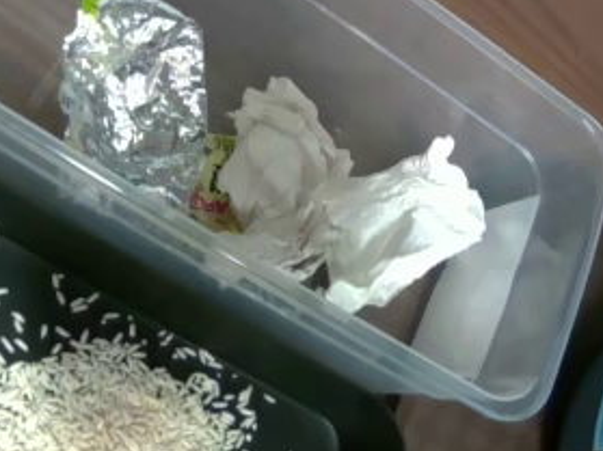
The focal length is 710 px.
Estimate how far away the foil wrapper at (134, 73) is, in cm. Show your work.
Real size ≈ 6.3 cm
Edges: (67, 39), (206, 109)
Size in pixels = sqrt((206 - 67)^2 + (109 - 39)^2) = 156 px
Distance = focal length * real size / size in pixels = 710 * 6.3 / 156 = 28.7 cm
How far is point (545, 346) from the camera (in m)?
0.25
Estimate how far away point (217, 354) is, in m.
0.30
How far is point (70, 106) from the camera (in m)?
0.29
